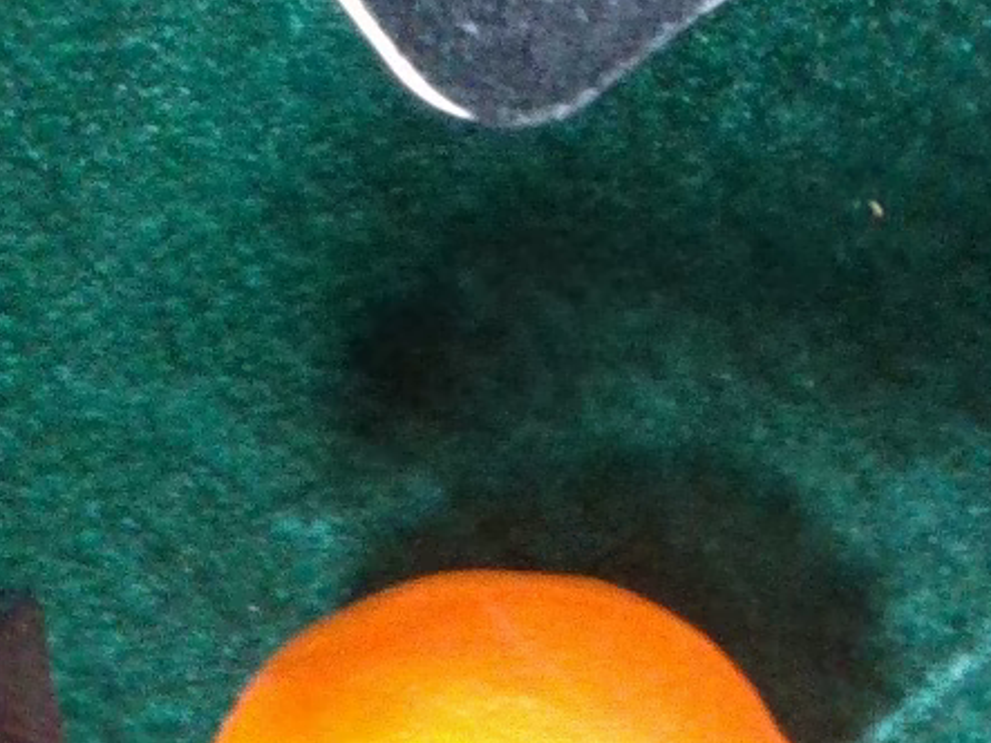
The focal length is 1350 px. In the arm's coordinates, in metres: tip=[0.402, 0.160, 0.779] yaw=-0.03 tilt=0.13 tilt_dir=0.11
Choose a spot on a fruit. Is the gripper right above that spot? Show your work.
Fruit: pixel (499, 730)
Where the gripper would land: (533, 434)
Gap right in the image: about -0.008 m
Gap up in the image: about -0.010 m
Image right, in the arm's axes = (cos(yaw), sin(yaw)) = (cos(-0.03), sin(-0.03)) = (1.000, -0.030)
Image up, in the arm's axes = (-sin(yaw), cos(yaw)) = (0.030, 1.000)
Move = gap right * image right + gap up * image up = -0.008 * (1.000, -0.030) + (-0.010) * (0.030, 1.000) = (-0.008, -0.010) m
Goal = tip + move = (0.402, 0.160) + (-0.008, -0.010) = (0.394, 0.150) m
Length of the move = sqrt((-0.008)^2 + (-0.010)^2) = 0.013 m
Lined up (within 0.02 m)? 0.013 < 0.02, so yes
